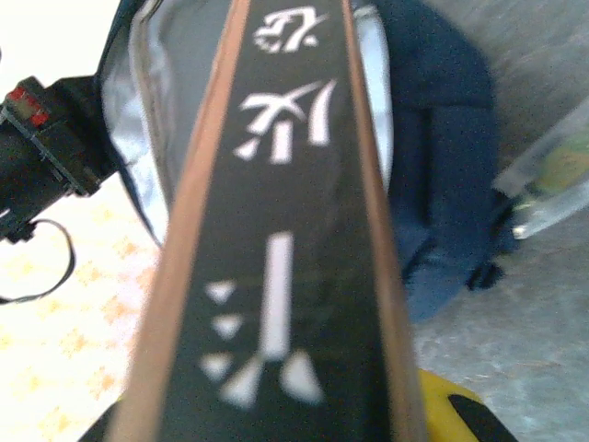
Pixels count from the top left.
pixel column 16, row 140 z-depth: 20 centimetres
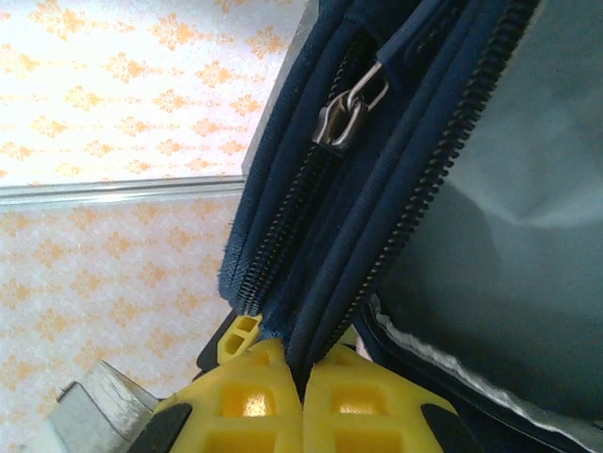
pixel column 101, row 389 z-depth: 12 centimetres
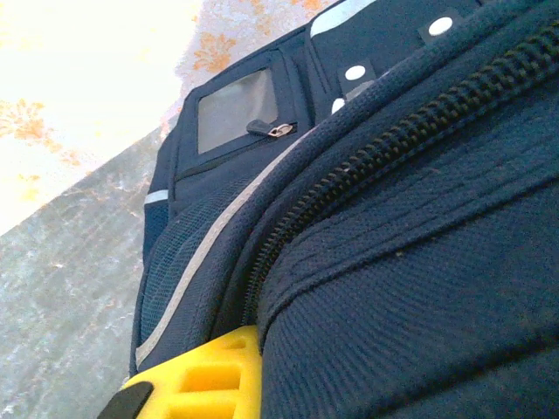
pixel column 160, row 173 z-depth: 29 centimetres
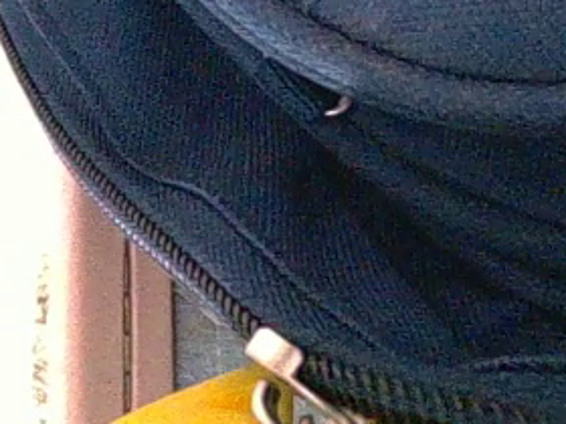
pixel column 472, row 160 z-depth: 9 centimetres
